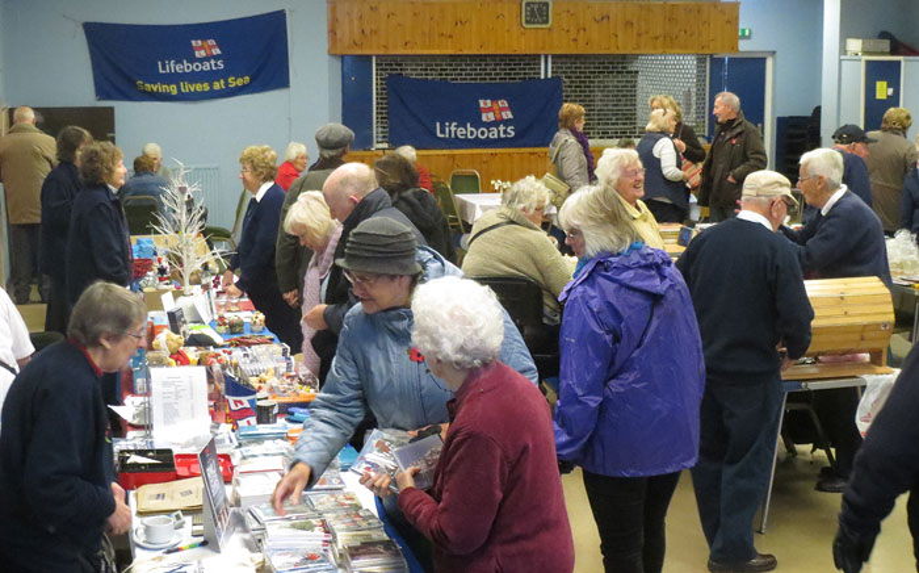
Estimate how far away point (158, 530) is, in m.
3.119
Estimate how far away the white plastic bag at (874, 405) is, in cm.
427.0
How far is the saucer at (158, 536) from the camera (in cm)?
311.9
